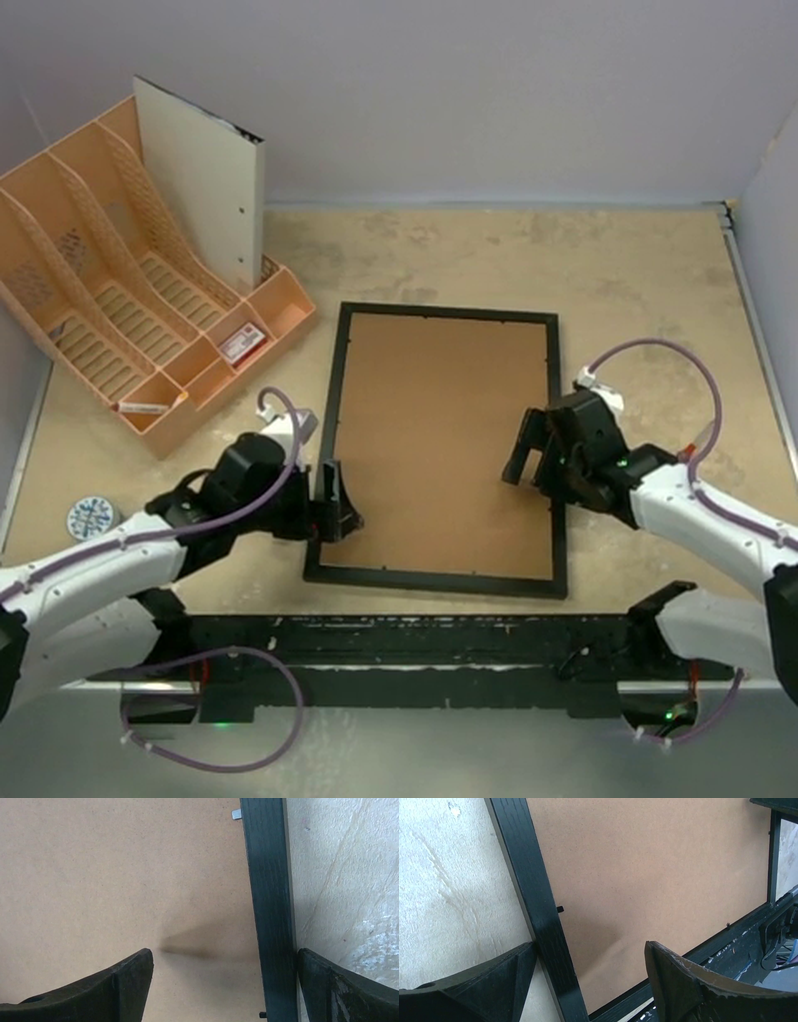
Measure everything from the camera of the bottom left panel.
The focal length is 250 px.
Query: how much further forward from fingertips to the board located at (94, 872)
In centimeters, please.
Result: 4 cm
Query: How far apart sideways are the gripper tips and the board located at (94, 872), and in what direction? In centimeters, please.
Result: left 8 cm
